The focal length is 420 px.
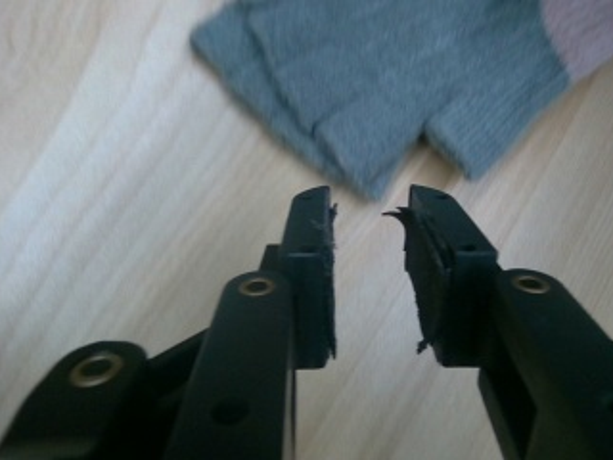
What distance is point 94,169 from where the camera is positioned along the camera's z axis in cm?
14.8

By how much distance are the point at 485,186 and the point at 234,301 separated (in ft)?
0.42

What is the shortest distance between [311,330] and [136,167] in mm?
97

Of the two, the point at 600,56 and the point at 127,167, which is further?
the point at 600,56

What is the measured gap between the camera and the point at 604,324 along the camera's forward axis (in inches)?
6.32

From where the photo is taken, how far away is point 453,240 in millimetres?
83

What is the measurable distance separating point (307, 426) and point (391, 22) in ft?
0.51

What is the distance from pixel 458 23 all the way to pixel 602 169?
0.09 metres

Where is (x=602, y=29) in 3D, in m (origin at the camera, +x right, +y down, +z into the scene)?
(0.143, -0.097, 0.187)

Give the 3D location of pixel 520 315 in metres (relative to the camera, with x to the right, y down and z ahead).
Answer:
(0.035, 0.014, 0.066)

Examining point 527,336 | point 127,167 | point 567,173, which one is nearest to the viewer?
point 527,336

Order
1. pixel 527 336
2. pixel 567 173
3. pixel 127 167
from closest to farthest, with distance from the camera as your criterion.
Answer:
pixel 527 336 → pixel 127 167 → pixel 567 173

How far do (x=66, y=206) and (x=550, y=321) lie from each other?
0.15 metres

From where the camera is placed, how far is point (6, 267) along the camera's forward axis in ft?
0.46

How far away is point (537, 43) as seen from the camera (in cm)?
17.3

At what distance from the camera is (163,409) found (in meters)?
0.07

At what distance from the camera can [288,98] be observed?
0.497 feet

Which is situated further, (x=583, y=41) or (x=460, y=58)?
(x=583, y=41)

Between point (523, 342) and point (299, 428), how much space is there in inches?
3.93

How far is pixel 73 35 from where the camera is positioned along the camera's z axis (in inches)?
6.12

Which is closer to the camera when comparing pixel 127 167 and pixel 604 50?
pixel 127 167

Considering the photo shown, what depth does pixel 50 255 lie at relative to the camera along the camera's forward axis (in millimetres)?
141

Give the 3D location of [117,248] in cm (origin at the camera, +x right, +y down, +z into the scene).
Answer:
(-6.3, 0.6, 14.4)
